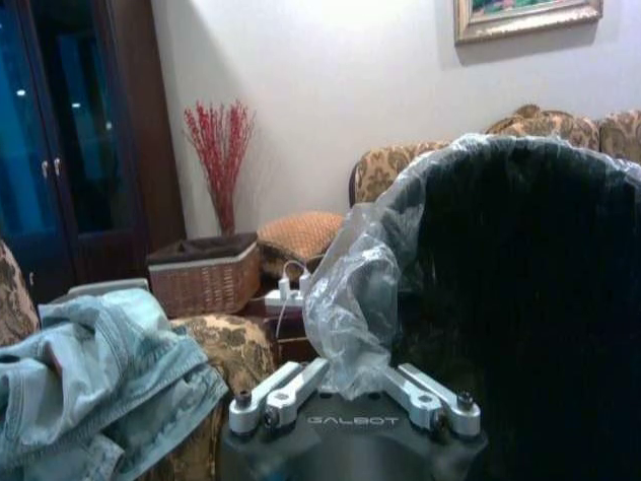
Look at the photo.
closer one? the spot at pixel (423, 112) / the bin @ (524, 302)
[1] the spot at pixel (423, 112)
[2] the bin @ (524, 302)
[2] the bin @ (524, 302)
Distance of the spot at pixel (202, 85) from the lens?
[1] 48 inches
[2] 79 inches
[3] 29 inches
[2] 79 inches
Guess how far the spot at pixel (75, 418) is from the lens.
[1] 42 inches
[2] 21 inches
[2] 21 inches
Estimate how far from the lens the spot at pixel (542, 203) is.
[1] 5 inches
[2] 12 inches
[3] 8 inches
[3] 8 inches
